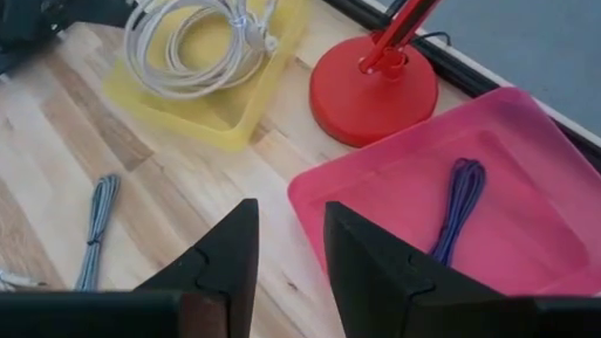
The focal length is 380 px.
Input: Tell me how much farther the gripper must advance to line up with the pink tray at (x=537, y=149). Answer in cm.
Output: Approximately 26.6 centimetres.
Input: how far left or right do the fingers have to go to be in line with the pink tray at (x=537, y=149)
Answer in cm.
Output: 27.3 centimetres right.
